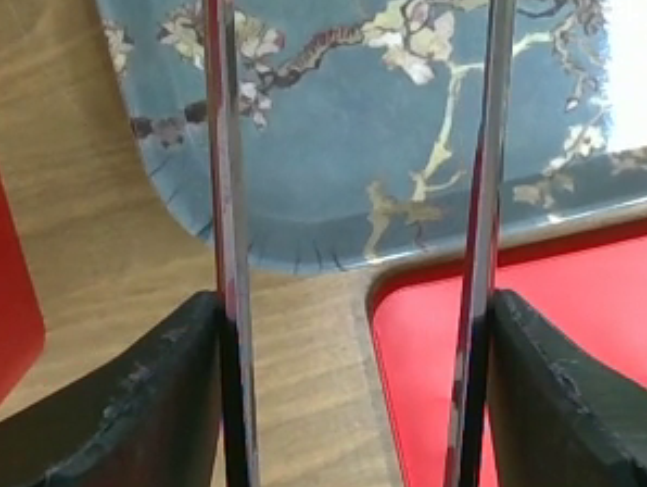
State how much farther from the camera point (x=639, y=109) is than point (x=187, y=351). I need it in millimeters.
120 millimetres.

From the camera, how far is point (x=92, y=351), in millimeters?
262 millimetres.

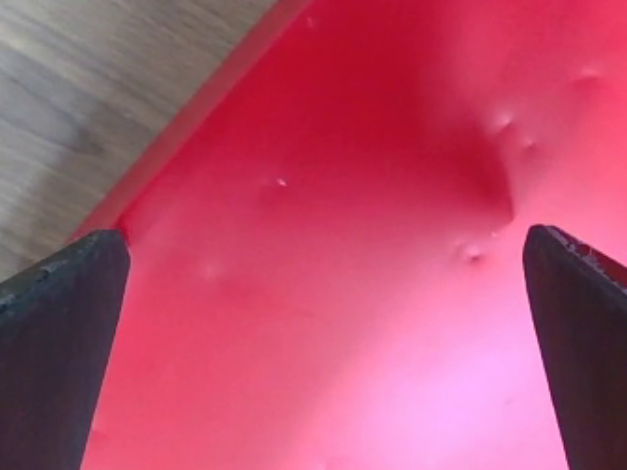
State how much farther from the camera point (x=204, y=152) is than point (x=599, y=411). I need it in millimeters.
39 millimetres.

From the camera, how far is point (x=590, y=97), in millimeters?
150 millimetres.

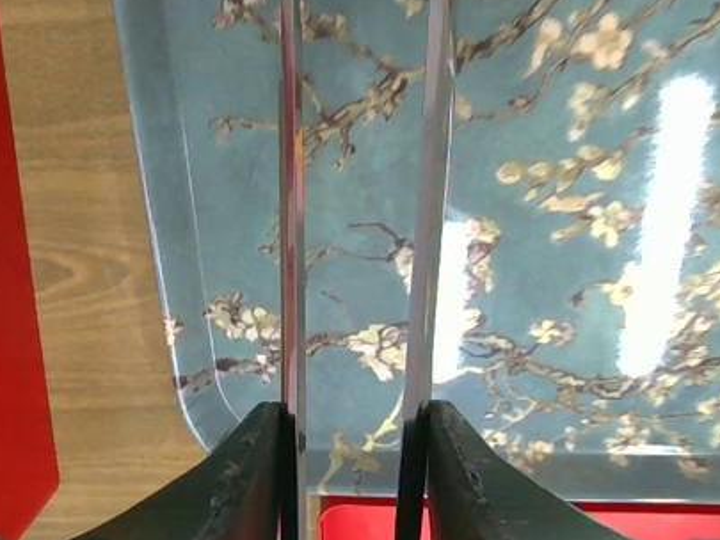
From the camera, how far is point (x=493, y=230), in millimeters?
245 millimetres.

